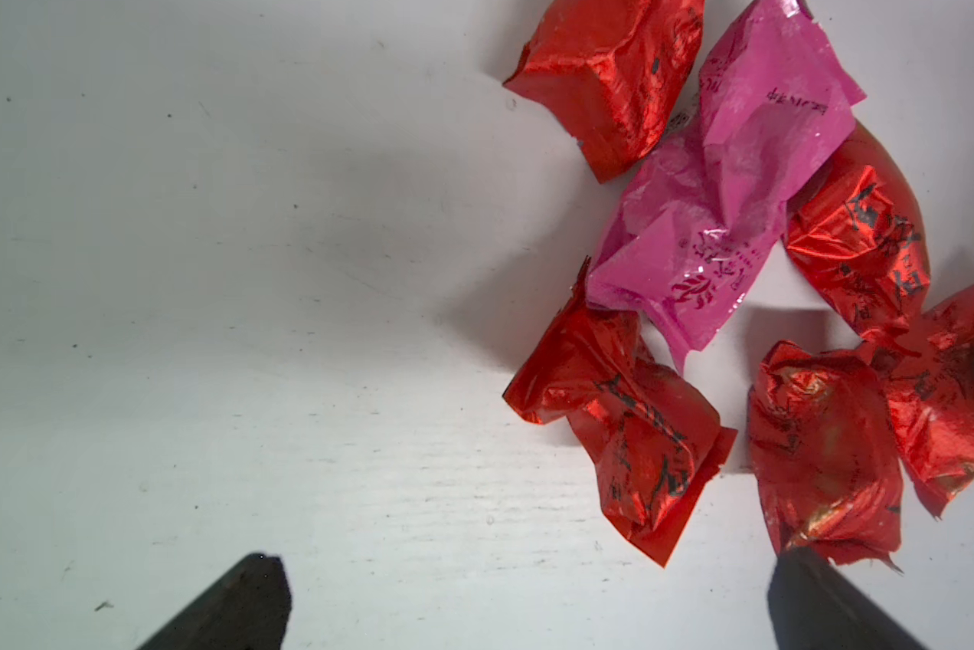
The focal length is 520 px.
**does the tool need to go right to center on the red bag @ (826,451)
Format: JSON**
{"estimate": true}

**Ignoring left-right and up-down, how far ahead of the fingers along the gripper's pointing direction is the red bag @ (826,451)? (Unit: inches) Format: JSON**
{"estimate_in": 3.2}

